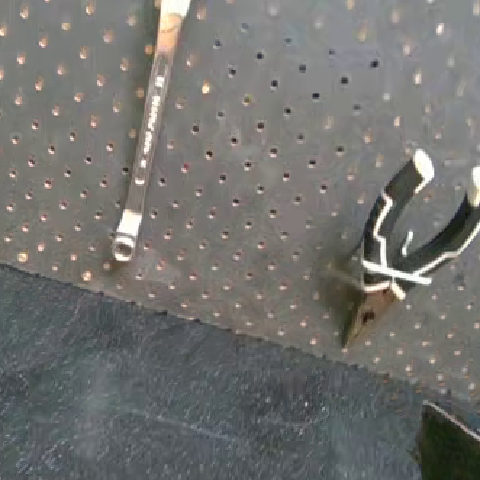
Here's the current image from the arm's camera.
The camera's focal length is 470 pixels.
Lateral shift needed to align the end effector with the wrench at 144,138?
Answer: The left/right gap between the gripper fingers and the wrench at 144,138 measures 3.7cm left.
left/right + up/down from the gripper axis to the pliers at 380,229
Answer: The alignment correction needed for the pliers at 380,229 in gripper coordinates is 10.4cm right and 3.0cm down.
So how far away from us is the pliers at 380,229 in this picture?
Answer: The distance from the camera to the pliers at 380,229 is 27.1cm.
